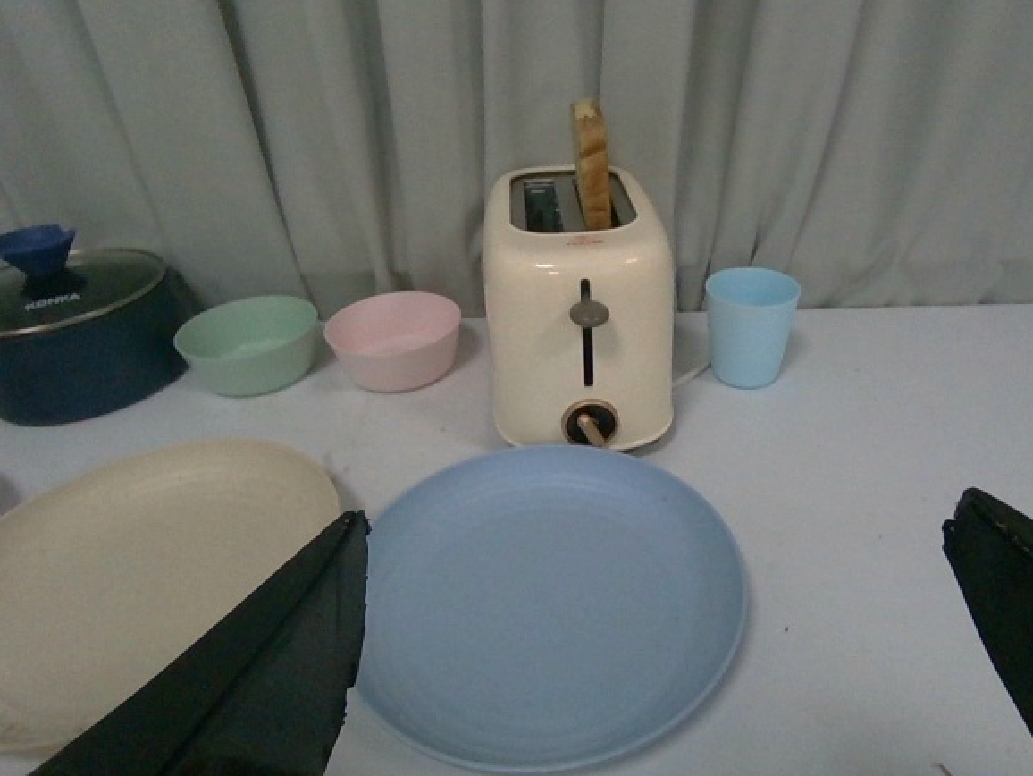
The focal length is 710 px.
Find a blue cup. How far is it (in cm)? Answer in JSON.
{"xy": [744, 306], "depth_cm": 56.2}
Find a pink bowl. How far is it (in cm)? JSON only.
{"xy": [390, 338], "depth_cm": 67.6}
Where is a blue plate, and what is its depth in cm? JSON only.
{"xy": [558, 589], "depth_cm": 41.5}
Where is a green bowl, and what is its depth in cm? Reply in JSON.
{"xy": [240, 329], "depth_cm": 66.8}
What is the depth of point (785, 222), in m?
0.651
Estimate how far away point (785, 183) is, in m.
0.635
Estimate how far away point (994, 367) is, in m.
0.625
